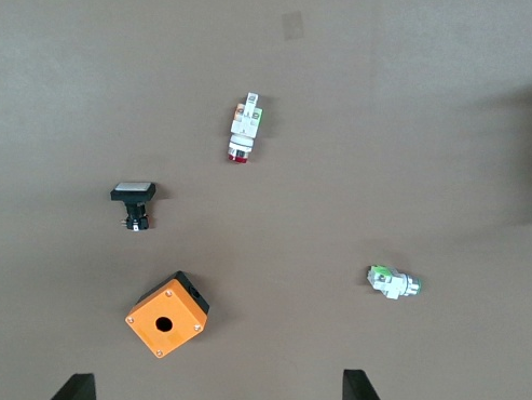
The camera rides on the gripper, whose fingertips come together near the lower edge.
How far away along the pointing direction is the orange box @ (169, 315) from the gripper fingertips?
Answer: 14.1 inches
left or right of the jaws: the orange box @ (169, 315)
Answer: Left
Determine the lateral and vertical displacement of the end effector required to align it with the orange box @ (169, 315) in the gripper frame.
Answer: Left: 3.5 inches and down: 3.4 inches
